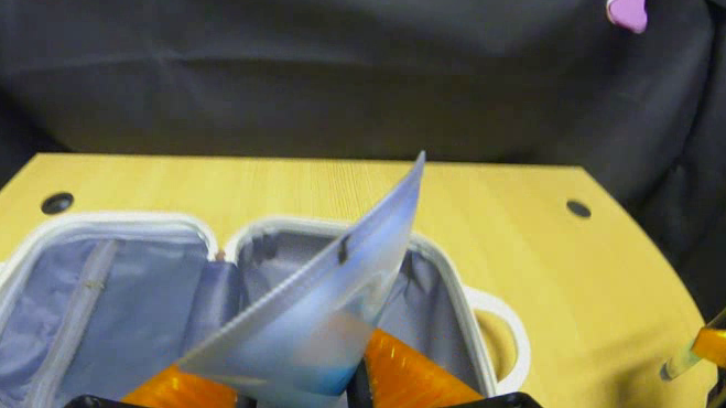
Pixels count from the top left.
Estimate the distance between the camera and the light wooden table at column 575, row 282. Roughly is fine. 38 centimeters.
If you measured from the camera, how much farther would the small white suitcase at column 91, row 303 be than point column 365, row 407? Roughly is fine. 14 centimeters.
Could you tell me how far apart point column 591, row 196 and the small white suitcase at column 91, row 303 really are? Roughly is fine. 75 centimeters.
